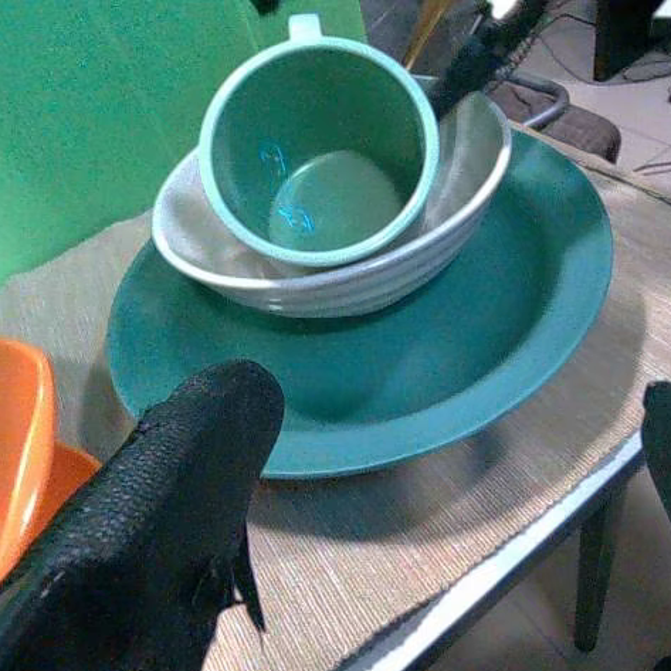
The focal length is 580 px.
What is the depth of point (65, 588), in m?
0.05
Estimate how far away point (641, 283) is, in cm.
25.4
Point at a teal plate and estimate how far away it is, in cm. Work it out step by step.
Location: (385, 386)
Edges: (121, 398), (610, 251)
Span in the image = sqrt((610 - 121)^2 + (398 - 251)^2) = 511 px
Physical span ≈ 20.2 cm
Depth = focal length * physical span / span in the image = 580 * 20.2 / 511 = 22.9 cm
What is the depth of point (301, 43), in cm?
20.1
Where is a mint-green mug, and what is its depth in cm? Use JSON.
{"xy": [318, 148], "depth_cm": 24.3}
